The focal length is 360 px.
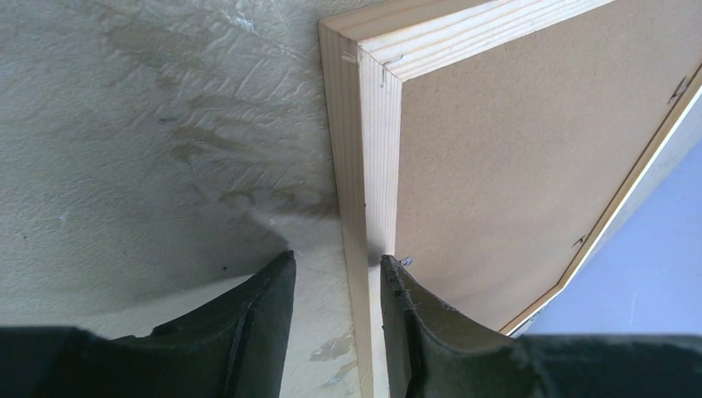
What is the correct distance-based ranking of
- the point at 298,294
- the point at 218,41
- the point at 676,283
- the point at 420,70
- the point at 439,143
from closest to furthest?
the point at 218,41 < the point at 420,70 < the point at 439,143 < the point at 298,294 < the point at 676,283

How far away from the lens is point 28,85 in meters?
0.071

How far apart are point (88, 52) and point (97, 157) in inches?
0.99

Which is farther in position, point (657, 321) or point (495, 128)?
point (657, 321)

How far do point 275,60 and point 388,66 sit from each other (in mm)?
31

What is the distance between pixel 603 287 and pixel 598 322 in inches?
2.74

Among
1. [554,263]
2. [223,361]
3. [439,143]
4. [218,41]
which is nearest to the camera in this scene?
[223,361]

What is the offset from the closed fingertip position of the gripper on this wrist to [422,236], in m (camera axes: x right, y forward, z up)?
(0.042, 0.035, 0.006)

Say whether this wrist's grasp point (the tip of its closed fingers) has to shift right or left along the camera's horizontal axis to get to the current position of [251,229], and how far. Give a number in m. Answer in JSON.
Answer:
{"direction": "left", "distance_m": 0.030}

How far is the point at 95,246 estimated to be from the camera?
0.099 m

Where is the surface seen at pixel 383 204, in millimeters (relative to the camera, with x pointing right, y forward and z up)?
(10, 135, -1)

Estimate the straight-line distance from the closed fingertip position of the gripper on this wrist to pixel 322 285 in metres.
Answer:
0.034

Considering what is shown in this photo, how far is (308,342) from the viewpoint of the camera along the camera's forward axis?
0.672 ft

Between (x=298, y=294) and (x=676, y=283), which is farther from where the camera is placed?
(x=676, y=283)

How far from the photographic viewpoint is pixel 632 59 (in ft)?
0.659

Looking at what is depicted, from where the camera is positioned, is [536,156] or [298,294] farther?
[536,156]

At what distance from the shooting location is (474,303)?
0.314m

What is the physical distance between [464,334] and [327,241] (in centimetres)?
9.5

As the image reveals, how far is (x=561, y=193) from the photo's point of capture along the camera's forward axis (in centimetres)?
26.8

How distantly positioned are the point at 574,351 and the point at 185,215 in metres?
0.106

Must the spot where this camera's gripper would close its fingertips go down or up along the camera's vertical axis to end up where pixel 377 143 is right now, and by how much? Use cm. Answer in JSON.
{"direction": "up", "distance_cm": 4.3}

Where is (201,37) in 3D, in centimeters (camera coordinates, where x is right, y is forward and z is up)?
(-3.7, 8.3, 3.9)

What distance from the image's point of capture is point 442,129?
14.0 centimetres

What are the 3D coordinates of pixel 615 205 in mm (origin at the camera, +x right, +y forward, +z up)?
(274, 372, -3)

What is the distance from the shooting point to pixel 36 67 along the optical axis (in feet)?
0.230

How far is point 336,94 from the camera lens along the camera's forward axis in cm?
10.6

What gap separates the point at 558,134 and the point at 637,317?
63.0 centimetres
